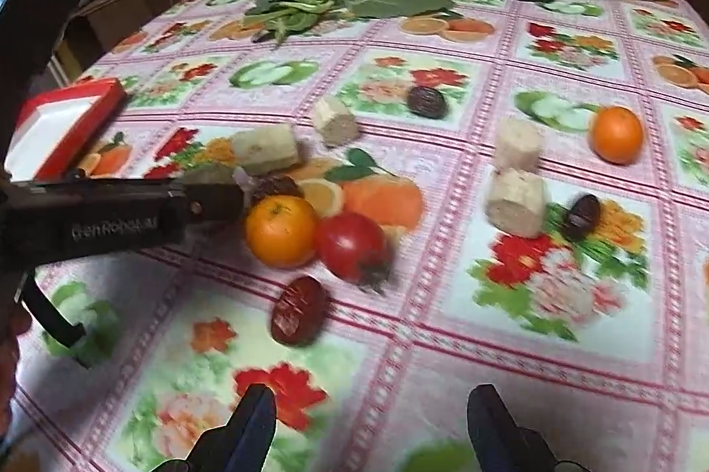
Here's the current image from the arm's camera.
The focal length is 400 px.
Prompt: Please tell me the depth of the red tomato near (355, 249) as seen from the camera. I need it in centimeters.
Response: Roughly 17 cm from the viewpoint.

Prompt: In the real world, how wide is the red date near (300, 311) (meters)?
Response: 0.02 m, roughly.

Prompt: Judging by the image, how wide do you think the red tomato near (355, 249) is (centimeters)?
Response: roughly 3 cm

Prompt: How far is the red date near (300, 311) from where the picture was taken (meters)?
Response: I'd say 0.16 m.

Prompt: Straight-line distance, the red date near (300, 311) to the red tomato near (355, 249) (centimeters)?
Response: roughly 3 cm

